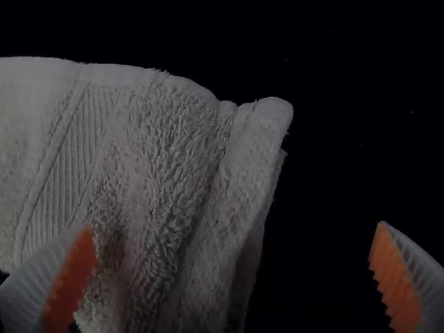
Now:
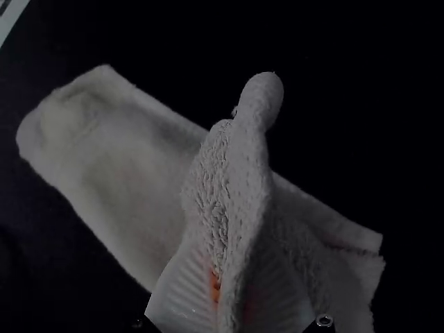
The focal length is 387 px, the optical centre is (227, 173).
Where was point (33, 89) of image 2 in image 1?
out of view
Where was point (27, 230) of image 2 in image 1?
out of view
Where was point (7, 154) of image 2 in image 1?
out of view
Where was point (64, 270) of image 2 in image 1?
out of view
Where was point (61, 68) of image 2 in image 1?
out of view
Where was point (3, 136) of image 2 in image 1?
out of view
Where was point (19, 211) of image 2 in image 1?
out of view
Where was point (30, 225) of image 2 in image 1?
out of view
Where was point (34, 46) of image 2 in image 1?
out of view
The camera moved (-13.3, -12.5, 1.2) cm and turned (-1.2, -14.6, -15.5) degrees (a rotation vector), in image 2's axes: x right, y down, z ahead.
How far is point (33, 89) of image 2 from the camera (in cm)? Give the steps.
Same point in image 1: out of view, so can't triangulate
Depth ≈ 36.5 cm
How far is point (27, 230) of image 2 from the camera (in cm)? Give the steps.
Same point in image 1: out of view, so can't triangulate
Depth ≈ 31.4 cm
